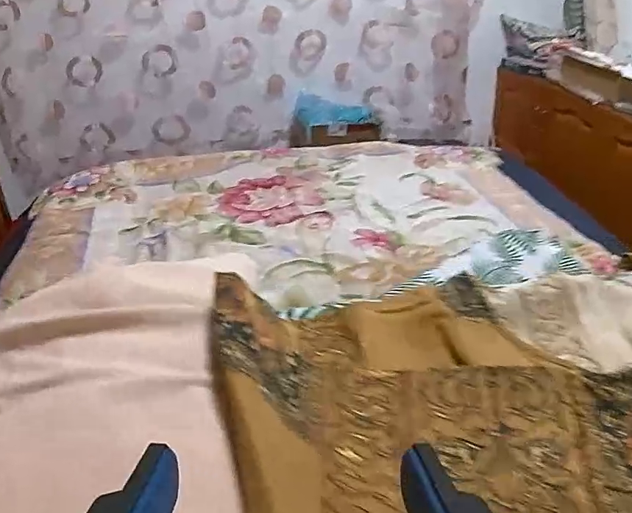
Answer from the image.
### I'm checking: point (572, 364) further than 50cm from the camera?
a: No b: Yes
a: No

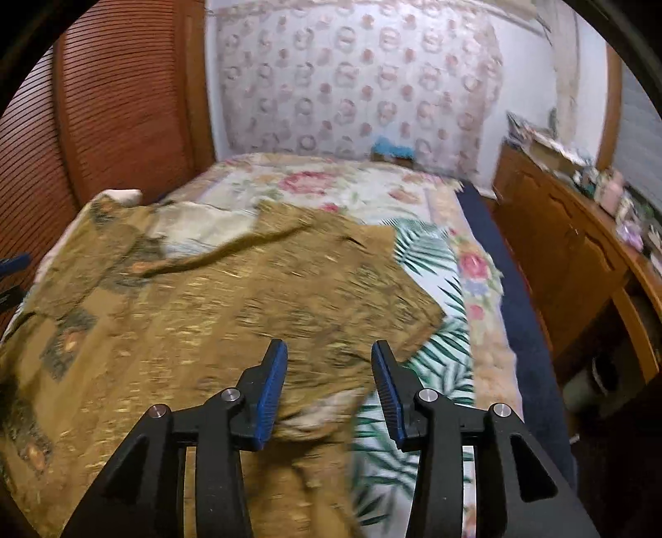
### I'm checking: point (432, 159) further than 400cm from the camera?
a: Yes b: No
b: No

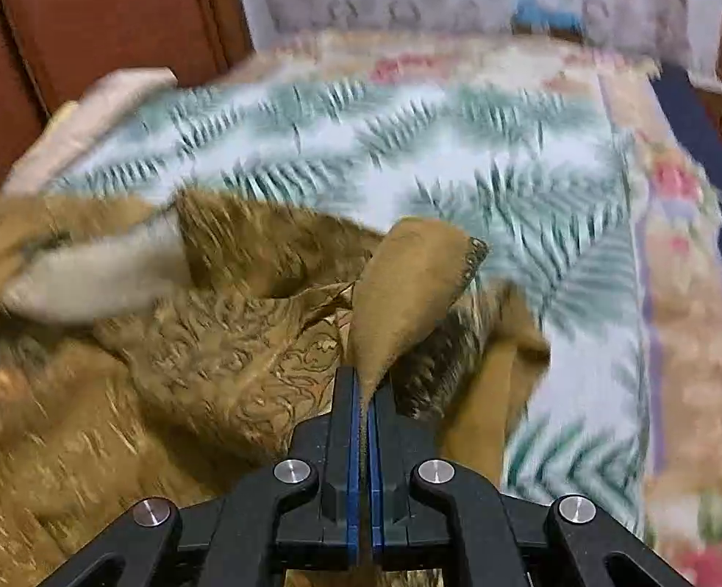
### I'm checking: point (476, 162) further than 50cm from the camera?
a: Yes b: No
b: No

